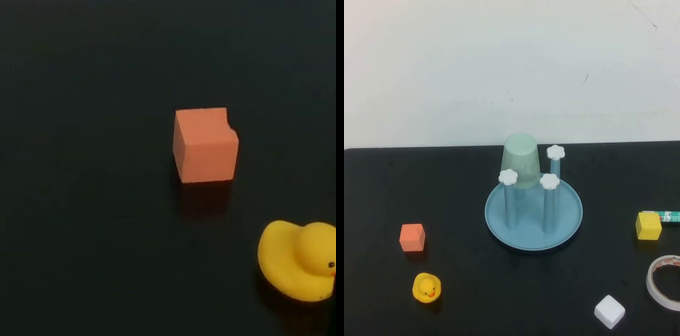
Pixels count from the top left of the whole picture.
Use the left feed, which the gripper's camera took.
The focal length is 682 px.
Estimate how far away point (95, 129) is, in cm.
54.4
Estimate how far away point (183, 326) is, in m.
0.403
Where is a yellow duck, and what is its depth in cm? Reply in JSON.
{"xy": [302, 259], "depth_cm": 40.9}
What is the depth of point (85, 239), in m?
0.454
